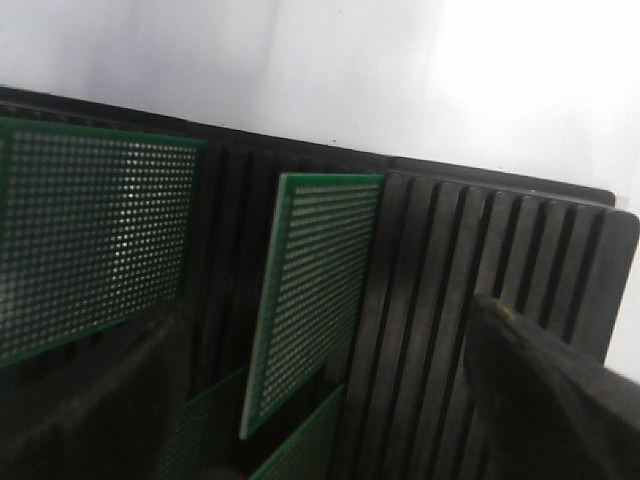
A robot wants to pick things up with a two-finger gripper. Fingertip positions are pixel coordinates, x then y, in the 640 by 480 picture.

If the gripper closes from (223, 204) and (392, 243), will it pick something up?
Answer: Yes

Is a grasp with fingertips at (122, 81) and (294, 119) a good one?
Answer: No

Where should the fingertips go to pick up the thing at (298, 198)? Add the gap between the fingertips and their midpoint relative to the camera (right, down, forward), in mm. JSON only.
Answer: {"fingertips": [[290, 412], [326, 147]], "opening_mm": 74, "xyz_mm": [-3, 18, 133]}

